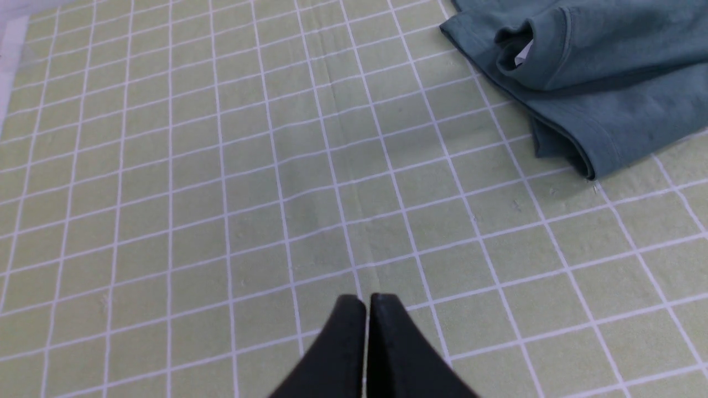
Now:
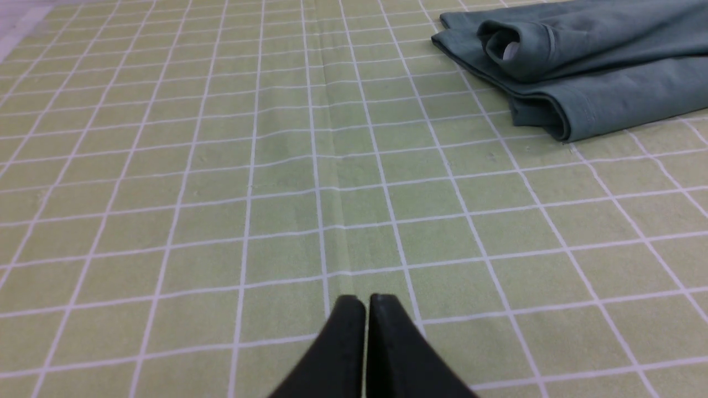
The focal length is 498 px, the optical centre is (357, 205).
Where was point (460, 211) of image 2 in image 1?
[492, 283]
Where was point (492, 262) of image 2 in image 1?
[526, 345]
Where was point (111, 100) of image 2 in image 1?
[131, 161]
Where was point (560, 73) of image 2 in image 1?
[583, 92]
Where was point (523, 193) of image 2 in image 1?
[550, 253]
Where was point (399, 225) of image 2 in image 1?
[436, 306]
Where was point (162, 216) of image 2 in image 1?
[219, 315]
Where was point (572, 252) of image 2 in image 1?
[598, 326]
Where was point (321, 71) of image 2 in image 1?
[330, 91]
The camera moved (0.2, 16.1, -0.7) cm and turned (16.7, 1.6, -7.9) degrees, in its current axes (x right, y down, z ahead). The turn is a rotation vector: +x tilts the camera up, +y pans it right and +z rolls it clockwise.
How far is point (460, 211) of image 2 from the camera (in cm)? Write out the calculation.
In image 1: (492, 283)
Lens distortion: small
Corrected for the turn = (492, 283) rotated by (-16.7, -1.6, 7.9) degrees = (466, 461)
Disparity in y = 461 - 211 = 250 px
Pixels from centre = 461 - 205 = 256 px
Depth = (focal length × move down - pixels from centre × move ahead) / disparity = (498 × 16.1 - 256 × (-0.7)) / 250 = (8017.8 - (-179.2)) / 250 = 8197 / 250 = 32.8 cm
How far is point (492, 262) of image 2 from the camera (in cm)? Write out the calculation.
In image 1: (526, 345)
Lens distortion: small
Corrected for the turn = (526, 345) rotated by (-16.7, -1.6, 7.9) degrees = (500, 544)
Disparity in y = 544 - 262 = 282 px
Pixels from centre = 544 - 205 = 339 px
Depth = (focal length × move down - pixels from centre × move ahead) / disparity = (498 × 16.1 - 339 × (-0.7)) / 282 = (8017.8 - (-237.3)) / 282 = 8255.1 / 282 = 29.3 cm
